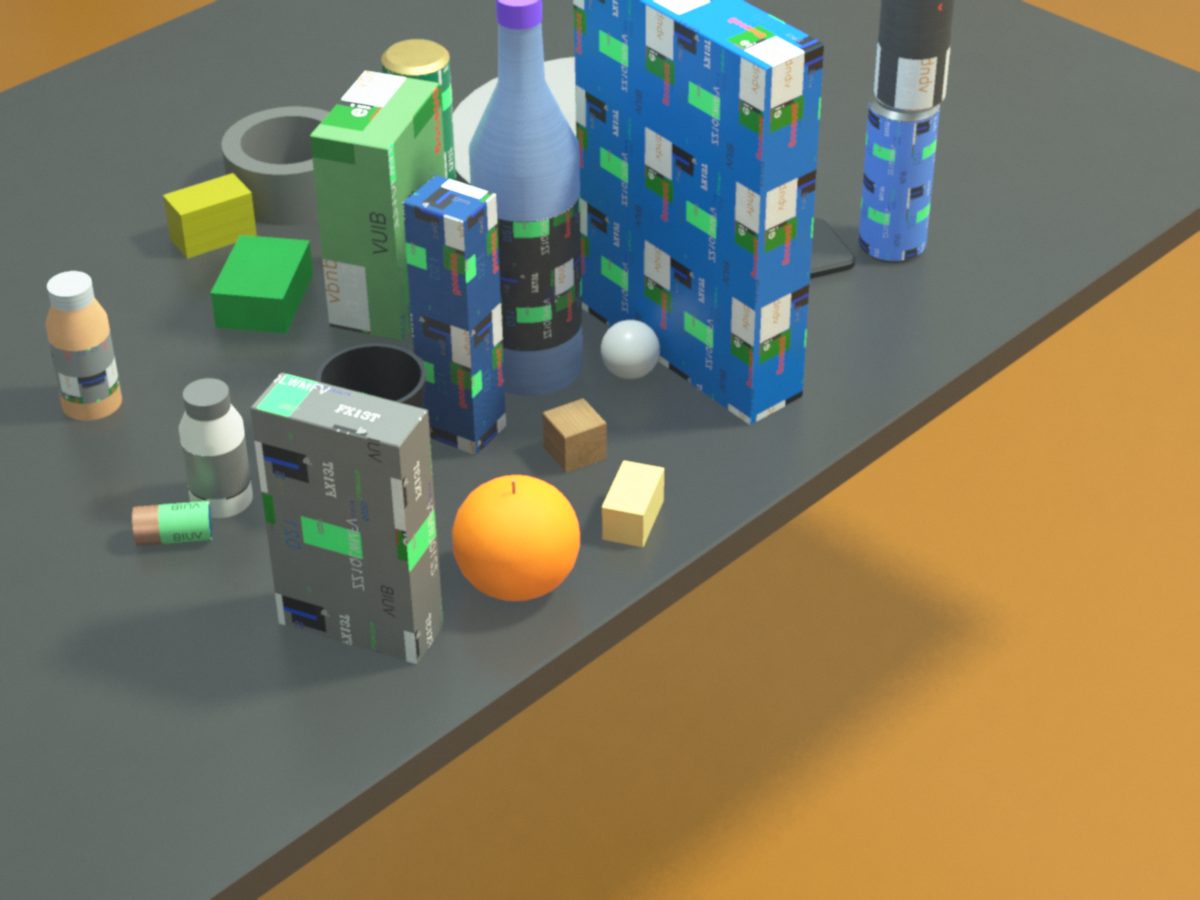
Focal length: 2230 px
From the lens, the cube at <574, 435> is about 5.0 feet away.
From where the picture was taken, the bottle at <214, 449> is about 4.9 feet away.
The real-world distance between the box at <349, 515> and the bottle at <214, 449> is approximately 0.6 feet.
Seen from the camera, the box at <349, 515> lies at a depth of 4.4 feet.
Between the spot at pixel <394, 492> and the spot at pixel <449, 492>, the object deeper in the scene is the spot at pixel <449, 492>.
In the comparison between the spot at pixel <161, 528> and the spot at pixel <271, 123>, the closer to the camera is the spot at pixel <161, 528>.
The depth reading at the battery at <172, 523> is 4.9 feet.
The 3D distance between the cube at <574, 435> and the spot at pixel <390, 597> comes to 0.7 feet.
